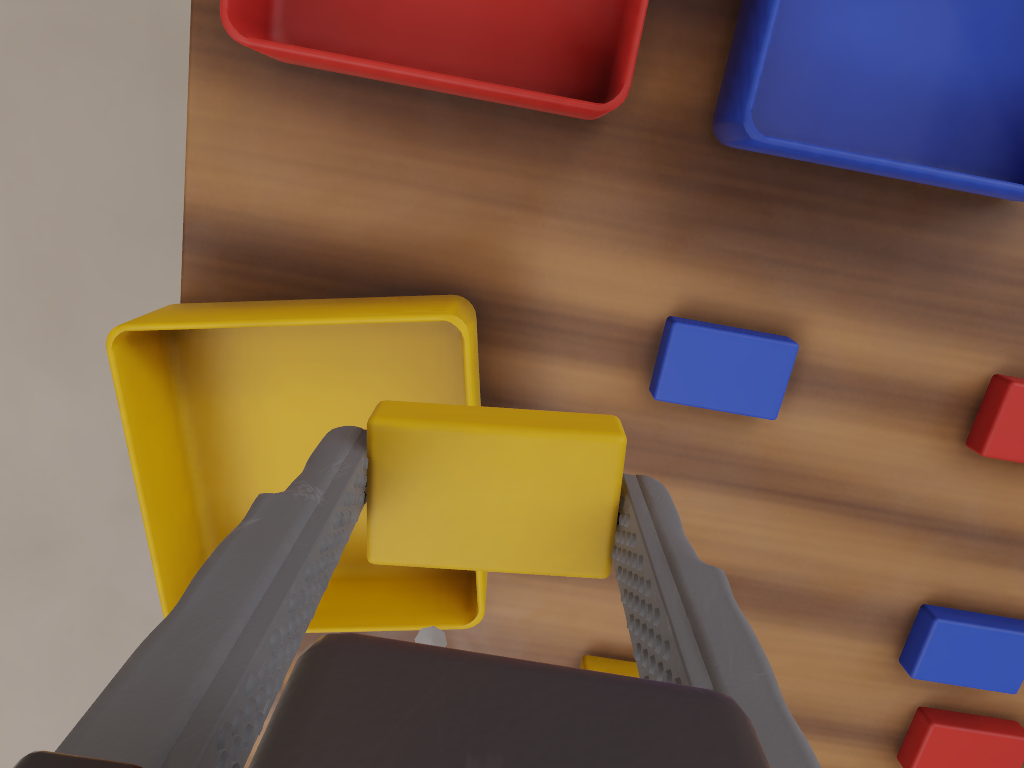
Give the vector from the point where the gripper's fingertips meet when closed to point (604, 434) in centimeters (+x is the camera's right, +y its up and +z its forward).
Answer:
(2.4, 1.3, -1.8)

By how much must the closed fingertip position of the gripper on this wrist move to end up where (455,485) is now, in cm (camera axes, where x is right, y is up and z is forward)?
(-0.8, 0.2, -1.5)

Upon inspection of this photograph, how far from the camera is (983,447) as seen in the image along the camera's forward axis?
31.2cm

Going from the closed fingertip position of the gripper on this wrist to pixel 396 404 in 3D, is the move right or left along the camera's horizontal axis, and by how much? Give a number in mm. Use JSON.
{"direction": "left", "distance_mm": 22}

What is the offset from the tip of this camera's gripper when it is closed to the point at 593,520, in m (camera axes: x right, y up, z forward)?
(0.022, -0.006, -0.013)

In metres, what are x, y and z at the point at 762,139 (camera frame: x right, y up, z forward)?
(0.087, 0.085, 0.243)

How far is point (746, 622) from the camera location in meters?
0.114

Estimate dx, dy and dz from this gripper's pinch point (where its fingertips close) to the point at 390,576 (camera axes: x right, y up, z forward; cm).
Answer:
(-5.5, -7.0, 17.3)

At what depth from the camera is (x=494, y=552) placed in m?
0.157

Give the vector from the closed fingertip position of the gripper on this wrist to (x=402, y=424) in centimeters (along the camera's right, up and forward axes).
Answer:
(-1.9, 1.5, -1.9)

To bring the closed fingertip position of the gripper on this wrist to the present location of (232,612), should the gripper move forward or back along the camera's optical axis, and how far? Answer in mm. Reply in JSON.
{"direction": "back", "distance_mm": 73}

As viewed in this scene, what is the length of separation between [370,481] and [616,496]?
0.054 metres

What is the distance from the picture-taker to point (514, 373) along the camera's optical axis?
0.316 meters

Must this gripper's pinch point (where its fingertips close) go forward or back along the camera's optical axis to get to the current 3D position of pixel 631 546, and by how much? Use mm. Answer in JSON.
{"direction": "back", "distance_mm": 25}

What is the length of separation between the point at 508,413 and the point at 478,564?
35 mm

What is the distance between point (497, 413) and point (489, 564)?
0.113 ft

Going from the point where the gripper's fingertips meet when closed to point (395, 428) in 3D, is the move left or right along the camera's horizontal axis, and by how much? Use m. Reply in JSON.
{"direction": "left", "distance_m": 0.021}

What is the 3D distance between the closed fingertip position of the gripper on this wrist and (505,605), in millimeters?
205

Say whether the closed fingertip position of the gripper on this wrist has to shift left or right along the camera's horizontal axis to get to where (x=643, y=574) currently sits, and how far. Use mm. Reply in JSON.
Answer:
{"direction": "right", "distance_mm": 29}

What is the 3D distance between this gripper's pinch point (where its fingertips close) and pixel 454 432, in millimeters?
24
